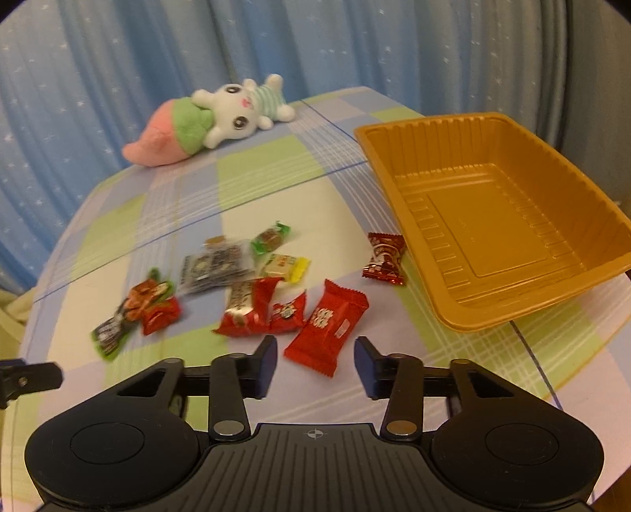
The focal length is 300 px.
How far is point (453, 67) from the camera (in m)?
0.644
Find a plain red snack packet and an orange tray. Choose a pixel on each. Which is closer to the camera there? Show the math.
Plain red snack packet: at (316, 347), depth ≈ 19.8 cm
Orange tray: at (509, 232), depth ≈ 24.8 cm
Comparison: 19.8 < 24.8
Closer: plain red snack packet
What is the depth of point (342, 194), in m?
0.341
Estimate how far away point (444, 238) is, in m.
0.260
